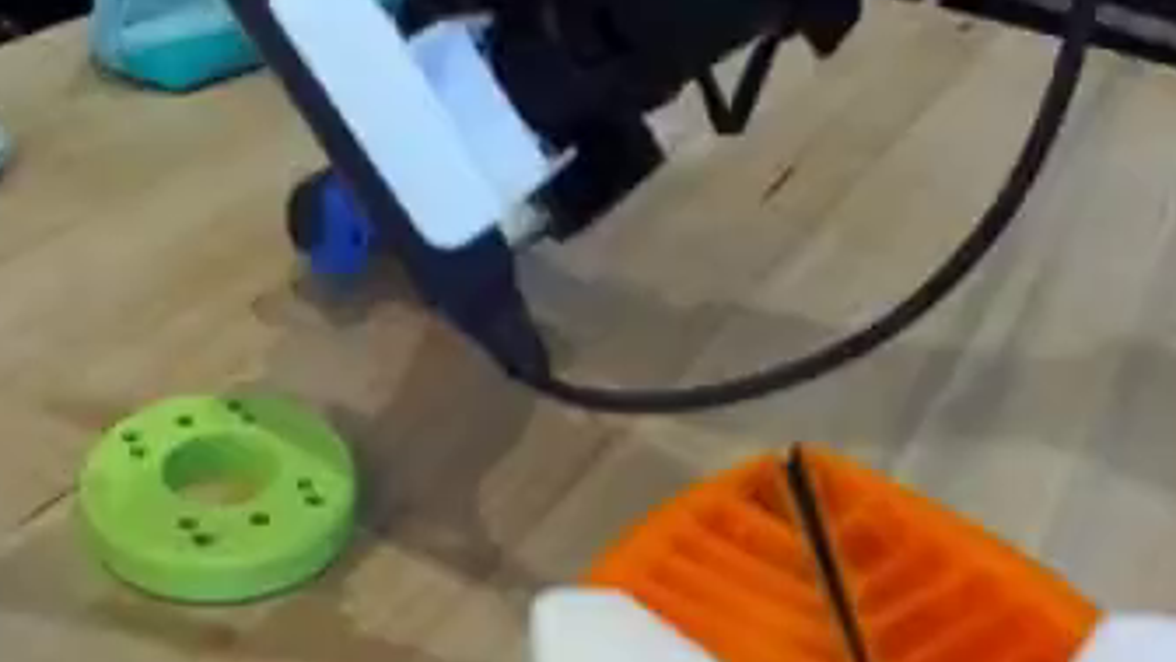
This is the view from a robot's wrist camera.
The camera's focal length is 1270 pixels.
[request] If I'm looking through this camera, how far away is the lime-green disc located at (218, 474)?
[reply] 0.431 m
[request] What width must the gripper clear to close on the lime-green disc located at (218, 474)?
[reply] 0.086 m
